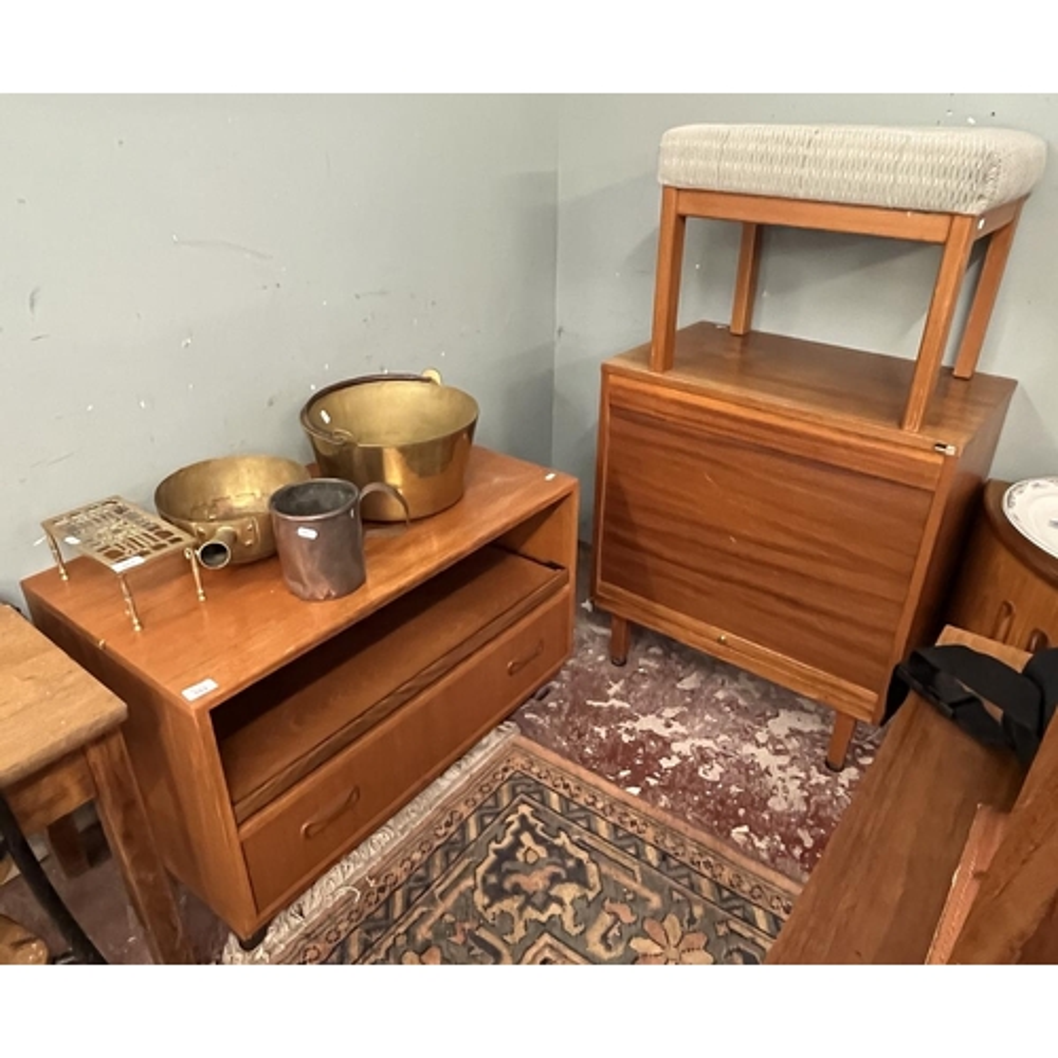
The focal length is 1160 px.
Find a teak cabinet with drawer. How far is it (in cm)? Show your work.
Pixel: (324, 680)
Edge pixels: (138, 777), (574, 553)
Span in the image = √((574 − 138)² + (777 − 553)²) = 490 px
True span ≈ 75.0 cm
Depth = focal length × true span / span in the image = 1160 × 75.0 / 490 = 177.6 cm
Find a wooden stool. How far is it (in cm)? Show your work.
Pixel: (851, 202)
Edge pixels: (665, 202), (1016, 223)
Span in the image = √((1016 − 665)² + (223 − 202)²) = 352 px
True span ≈ 51.3 cm
Depth = focal length × true span / span in the image = 1160 × 51.3 / 352 = 169.1 cm
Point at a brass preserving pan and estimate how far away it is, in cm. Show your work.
Pixel: (394, 439)
Edge pixels: (301, 411), (466, 462)
Span in the image = √((466 − 301)² + (462 − 411)²) = 173 px
True span ≈ 29.2 cm
Depth = focal length × true span / span in the image = 1160 × 29.2 / 173 = 195.8 cm
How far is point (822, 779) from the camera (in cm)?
203.8
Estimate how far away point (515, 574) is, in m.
2.154
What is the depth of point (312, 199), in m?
1.925
